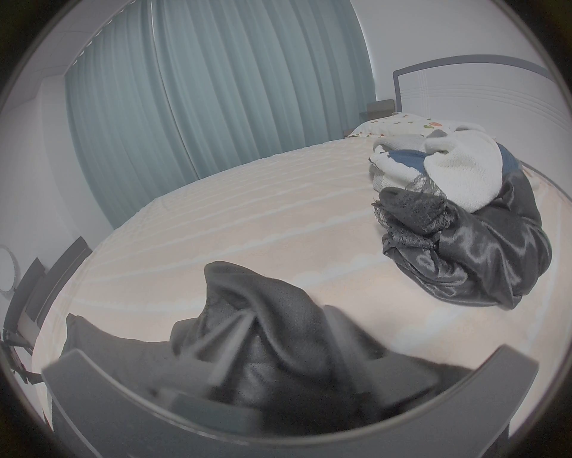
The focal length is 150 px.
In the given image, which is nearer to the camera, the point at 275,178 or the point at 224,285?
the point at 224,285

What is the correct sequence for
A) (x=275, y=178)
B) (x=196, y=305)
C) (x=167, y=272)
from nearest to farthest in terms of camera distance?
(x=196, y=305) → (x=167, y=272) → (x=275, y=178)

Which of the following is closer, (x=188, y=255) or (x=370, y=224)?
(x=370, y=224)

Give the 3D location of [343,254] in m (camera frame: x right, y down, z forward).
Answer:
(0.058, 0.026, 0.148)

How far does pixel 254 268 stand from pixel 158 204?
0.911m

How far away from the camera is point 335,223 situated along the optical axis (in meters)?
0.192

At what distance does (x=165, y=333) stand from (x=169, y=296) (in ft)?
0.168

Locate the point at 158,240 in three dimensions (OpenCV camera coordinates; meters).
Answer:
(-0.303, 0.026, 0.303)

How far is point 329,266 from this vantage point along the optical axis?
14.0cm

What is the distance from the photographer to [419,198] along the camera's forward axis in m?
0.097

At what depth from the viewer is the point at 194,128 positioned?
3.363ft

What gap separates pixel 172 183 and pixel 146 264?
1409 millimetres

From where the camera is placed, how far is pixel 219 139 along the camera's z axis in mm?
1108

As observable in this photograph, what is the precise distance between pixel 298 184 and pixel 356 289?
274 millimetres

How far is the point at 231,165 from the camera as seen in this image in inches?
48.83

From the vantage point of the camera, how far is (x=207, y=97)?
0.906 metres

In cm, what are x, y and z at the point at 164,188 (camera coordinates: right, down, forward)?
(-120.6, -40.7, 127.6)

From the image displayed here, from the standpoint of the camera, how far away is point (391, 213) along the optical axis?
0.392 ft

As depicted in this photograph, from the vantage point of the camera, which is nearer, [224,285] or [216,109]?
[224,285]

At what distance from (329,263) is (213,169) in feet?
4.608

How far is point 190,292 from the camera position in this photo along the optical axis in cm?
15.2

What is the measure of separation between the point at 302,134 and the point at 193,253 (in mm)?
1256

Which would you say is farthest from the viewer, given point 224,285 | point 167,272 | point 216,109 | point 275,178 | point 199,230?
point 216,109
